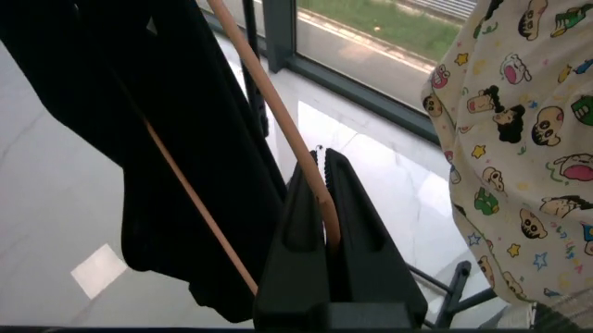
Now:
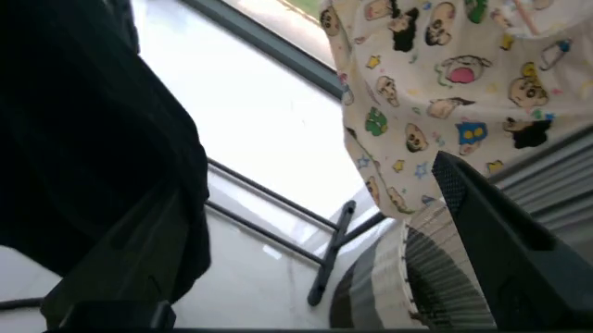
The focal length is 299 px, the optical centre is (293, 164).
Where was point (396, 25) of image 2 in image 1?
[500, 118]
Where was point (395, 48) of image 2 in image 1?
[501, 139]
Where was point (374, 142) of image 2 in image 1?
[485, 221]
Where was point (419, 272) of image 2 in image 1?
out of view
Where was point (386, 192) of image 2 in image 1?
[502, 276]
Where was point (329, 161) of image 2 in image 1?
[438, 217]
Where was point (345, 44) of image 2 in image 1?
[449, 124]
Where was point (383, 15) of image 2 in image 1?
[486, 109]
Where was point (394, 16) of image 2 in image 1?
[498, 111]
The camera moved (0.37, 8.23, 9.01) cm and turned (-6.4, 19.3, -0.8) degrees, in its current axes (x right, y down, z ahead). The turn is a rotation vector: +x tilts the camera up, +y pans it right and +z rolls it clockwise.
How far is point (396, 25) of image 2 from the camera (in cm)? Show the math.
In image 1: (500, 118)
Lens distortion: small
Without the rotation = (500, 118) rotated by (6.4, -19.3, 0.8) degrees = (379, 94)
Parallax in y = 94 − 25 = 69 px
Pixels from centre = 94 − 164 = -70 px
Depth = (focal length × move down − pixels from centre × move ahead) / parallax = (299 × 8.23 − (-70) × 9.01) / 69 = (2460.77 − (-630.7)) / 69 = 3091.47 / 69 = 44.8 cm
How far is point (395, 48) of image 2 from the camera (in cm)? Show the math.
In image 1: (501, 139)
Lens distortion: small
Without the rotation = (501, 139) rotated by (6.4, -19.3, 0.8) degrees = (378, 113)
Parallax in y = 113 − 48 = 65 px
Pixels from centre = 113 − 164 = -51 px
Depth = (focal length × move down − pixels from centre × move ahead) / parallax = (299 × 8.23 − (-51) × 9.01) / 65 = (2460.77 − (-459.51)) / 65 = 2920.28 / 65 = 44.9 cm
